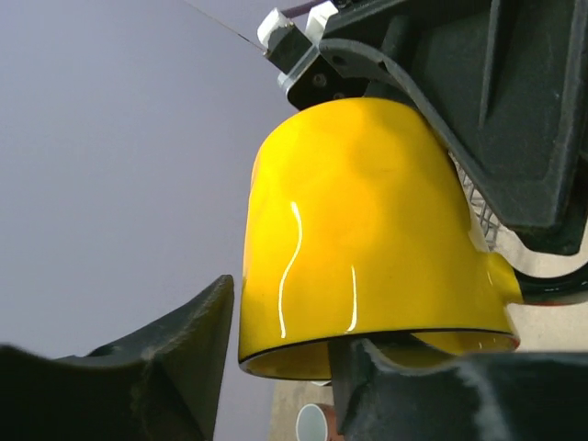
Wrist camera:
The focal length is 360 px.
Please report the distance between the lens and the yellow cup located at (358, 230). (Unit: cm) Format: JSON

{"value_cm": 9.7}

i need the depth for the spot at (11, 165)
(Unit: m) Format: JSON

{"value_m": 0.560}

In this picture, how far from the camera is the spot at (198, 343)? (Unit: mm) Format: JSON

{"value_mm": 107}

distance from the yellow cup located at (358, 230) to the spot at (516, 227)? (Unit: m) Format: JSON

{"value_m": 0.041}

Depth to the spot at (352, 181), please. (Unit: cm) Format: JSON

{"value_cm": 10.3}

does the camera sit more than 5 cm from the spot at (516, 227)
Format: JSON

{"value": true}

